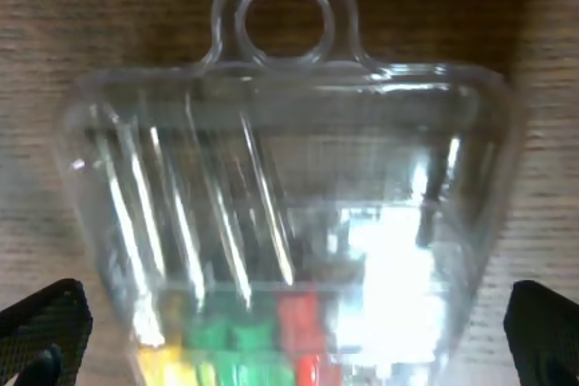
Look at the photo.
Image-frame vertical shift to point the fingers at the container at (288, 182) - Up
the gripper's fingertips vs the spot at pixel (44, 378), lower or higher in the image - Higher
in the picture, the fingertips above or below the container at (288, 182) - Below
